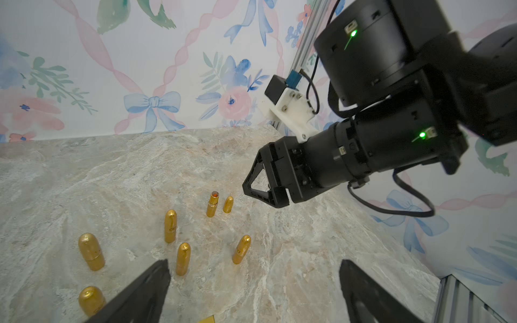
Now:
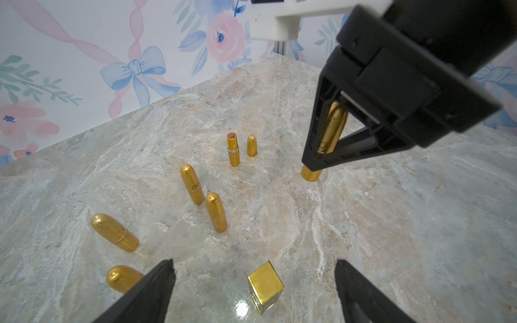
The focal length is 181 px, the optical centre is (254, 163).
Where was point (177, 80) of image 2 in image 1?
[184, 120]
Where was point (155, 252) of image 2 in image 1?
[117, 278]
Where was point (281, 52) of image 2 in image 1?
[275, 126]
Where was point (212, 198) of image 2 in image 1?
[184, 247]
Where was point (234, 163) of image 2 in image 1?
[210, 215]
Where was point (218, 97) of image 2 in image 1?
[214, 147]
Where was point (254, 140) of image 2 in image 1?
[231, 201]
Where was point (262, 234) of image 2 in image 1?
[213, 288]
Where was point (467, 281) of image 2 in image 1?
out of view
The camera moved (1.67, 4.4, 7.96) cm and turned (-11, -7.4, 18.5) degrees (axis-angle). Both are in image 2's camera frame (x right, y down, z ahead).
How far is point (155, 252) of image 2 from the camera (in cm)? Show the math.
Match in image 1: (117, 278)
Lens distortion: small, but non-square pixels can throw off triangulation
Depth ≈ 24.0 cm
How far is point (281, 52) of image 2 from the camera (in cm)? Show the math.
Match in image 1: (275, 126)
Lens distortion: small, but non-square pixels can throw off triangulation
Depth ≈ 69.2 cm
